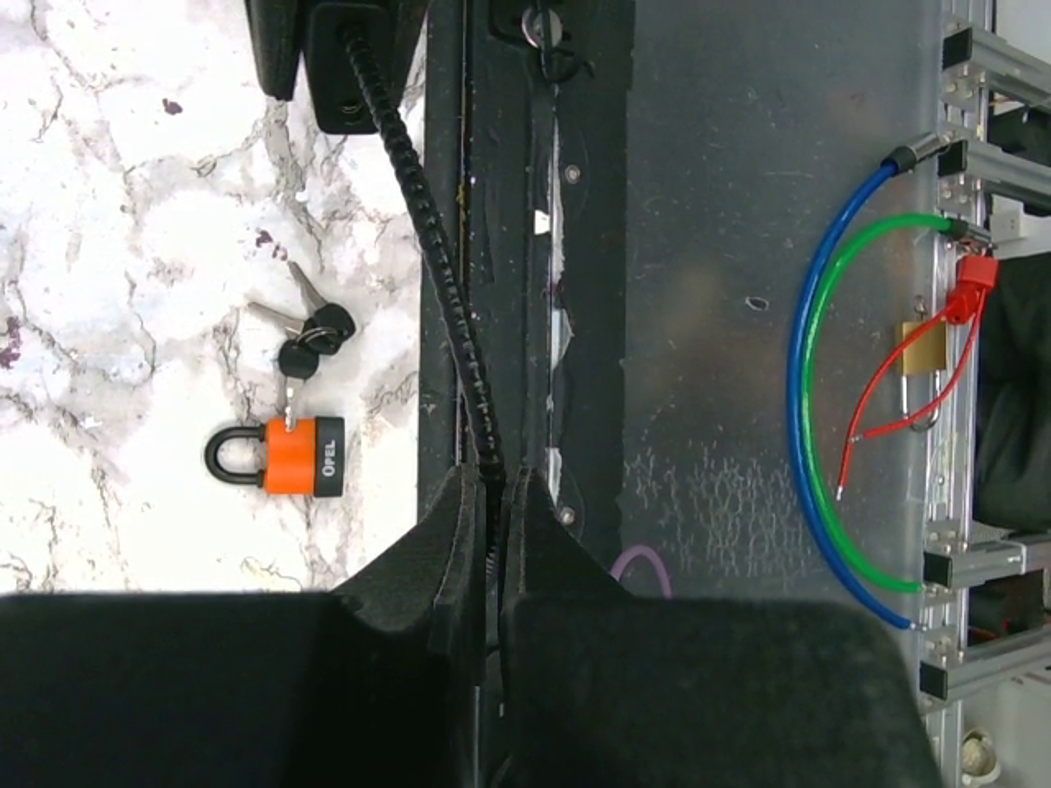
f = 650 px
**Determine the distance from the key seen at (298,361) to the orange padlock seen at (307,452). Answer in cm.**
5.2 cm

**open gripper how much for the orange padlock, in cm?**
4.1 cm

**How far away does the key seen at (298,361) sit from the point where this was shot, in cm?**
36.5 cm

